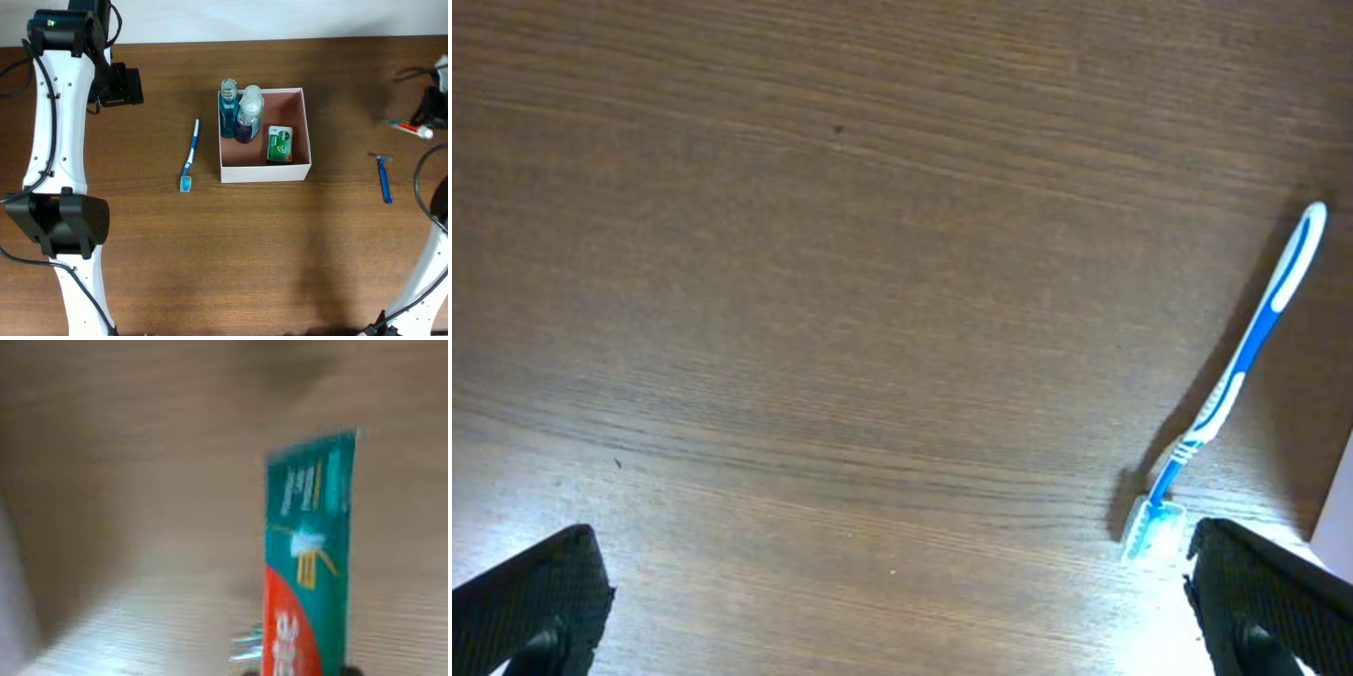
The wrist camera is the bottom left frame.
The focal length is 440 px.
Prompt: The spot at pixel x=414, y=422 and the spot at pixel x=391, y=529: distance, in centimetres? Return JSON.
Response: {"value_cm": 4.5}

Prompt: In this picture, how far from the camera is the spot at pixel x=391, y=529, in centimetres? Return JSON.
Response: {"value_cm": 17.5}

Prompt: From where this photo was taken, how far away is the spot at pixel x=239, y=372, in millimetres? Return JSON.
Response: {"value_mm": 191}

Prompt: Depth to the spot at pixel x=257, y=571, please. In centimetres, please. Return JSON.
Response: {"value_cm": 21.1}

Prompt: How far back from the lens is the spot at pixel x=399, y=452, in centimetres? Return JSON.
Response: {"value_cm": 16.6}

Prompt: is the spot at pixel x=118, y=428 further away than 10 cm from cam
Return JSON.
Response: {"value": true}

